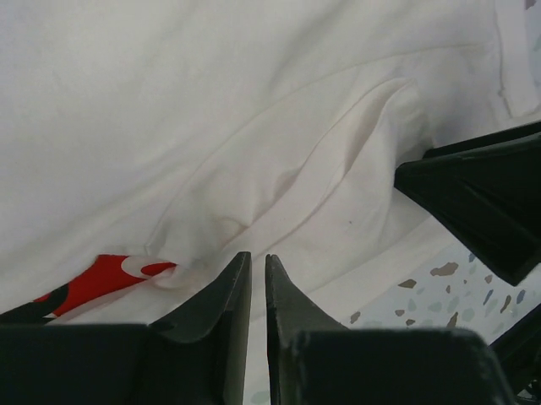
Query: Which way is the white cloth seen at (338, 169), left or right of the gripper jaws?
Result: right
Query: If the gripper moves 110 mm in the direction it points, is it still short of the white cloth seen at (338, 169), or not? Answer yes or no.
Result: No.
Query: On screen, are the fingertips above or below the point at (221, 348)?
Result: Above.
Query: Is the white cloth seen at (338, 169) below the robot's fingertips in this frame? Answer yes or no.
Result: No.
